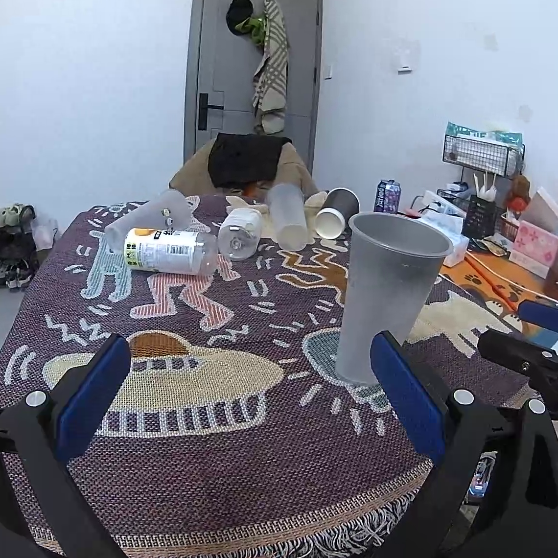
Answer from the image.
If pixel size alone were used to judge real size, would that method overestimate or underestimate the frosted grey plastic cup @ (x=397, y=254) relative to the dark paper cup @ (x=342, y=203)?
Overestimate.
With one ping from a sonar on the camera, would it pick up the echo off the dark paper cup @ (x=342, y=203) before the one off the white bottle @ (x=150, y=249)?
No.
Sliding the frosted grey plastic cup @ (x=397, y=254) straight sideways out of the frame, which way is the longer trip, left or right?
Left.
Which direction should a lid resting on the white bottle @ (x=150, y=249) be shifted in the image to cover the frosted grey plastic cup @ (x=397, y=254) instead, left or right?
Right.
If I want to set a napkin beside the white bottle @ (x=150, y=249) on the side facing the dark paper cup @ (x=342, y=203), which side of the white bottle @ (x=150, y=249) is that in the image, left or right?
Right.
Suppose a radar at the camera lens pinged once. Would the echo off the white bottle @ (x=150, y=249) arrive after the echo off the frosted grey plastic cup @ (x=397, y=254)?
Yes.
